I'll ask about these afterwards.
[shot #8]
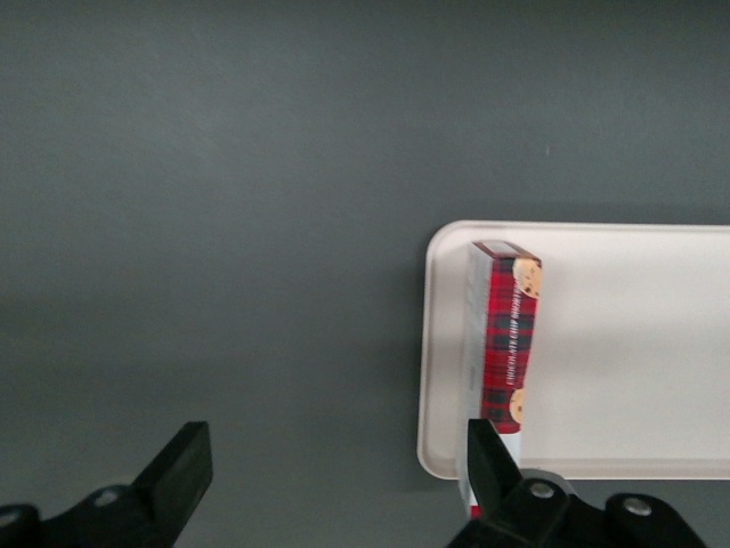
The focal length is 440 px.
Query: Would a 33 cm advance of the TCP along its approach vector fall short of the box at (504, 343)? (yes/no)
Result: no
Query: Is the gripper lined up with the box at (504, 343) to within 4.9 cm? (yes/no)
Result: no
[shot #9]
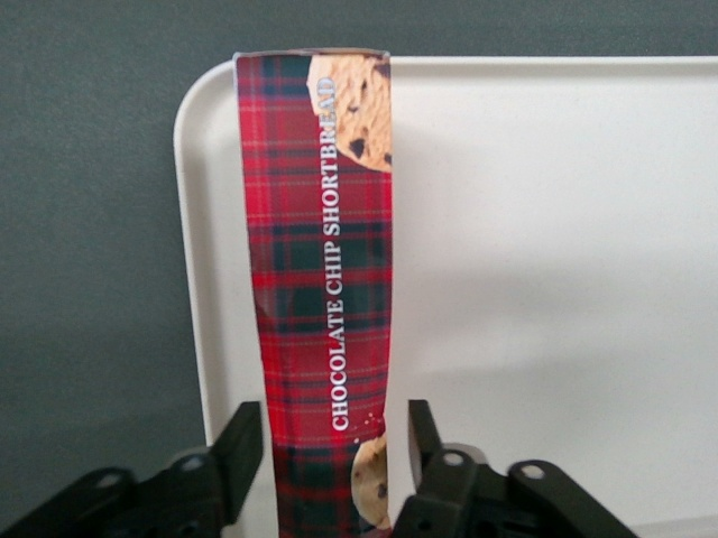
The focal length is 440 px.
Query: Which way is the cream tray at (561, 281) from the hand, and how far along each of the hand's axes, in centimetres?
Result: right: 11.2 cm, up: 3.9 cm, forward: 6.0 cm
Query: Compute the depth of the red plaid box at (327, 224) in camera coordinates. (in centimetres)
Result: 11.8 cm
